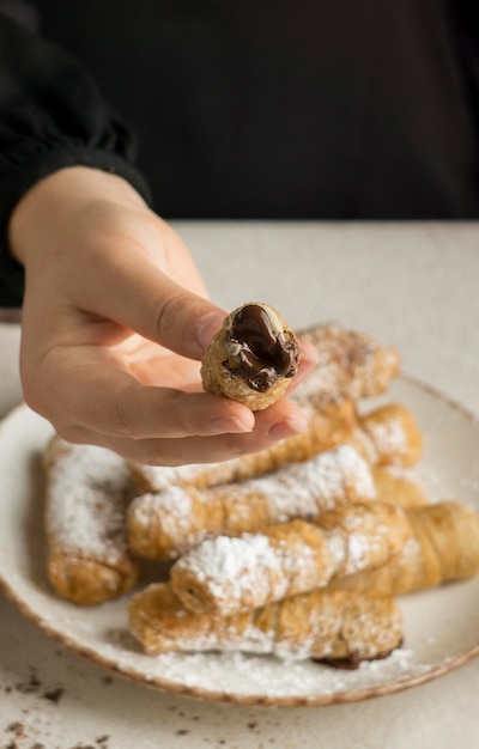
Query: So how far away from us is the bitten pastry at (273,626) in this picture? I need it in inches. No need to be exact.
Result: 22 in.
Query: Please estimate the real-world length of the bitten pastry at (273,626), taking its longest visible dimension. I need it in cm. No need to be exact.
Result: 10 cm.
